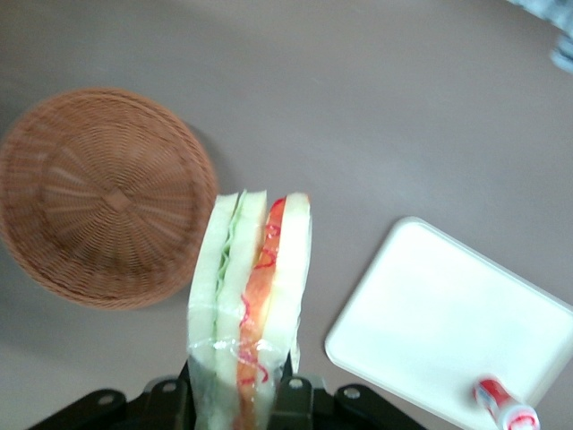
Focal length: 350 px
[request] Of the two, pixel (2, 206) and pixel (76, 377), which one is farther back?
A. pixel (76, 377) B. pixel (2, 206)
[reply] A
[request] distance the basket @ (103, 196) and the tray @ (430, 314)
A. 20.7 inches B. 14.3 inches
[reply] A
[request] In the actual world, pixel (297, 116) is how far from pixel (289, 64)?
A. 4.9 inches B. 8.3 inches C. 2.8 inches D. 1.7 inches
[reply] C
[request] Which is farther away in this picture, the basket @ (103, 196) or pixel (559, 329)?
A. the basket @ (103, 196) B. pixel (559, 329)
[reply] B
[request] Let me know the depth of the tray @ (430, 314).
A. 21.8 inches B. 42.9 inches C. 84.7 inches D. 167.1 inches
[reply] A
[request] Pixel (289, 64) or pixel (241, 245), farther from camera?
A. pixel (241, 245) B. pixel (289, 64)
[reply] B
